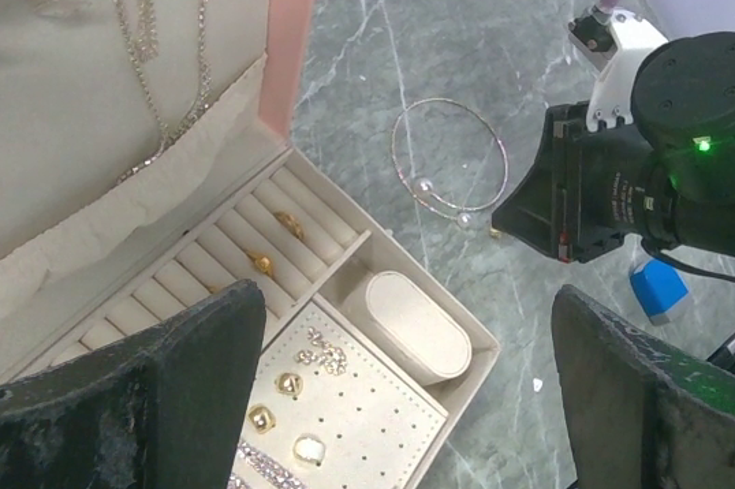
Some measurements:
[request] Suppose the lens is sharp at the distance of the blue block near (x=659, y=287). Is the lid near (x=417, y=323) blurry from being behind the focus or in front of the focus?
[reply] in front of the focus
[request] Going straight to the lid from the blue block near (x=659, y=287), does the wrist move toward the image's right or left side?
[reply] left
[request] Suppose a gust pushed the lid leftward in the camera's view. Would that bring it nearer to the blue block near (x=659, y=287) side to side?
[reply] no
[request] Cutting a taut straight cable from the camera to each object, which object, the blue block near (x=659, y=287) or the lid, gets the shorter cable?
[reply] the lid
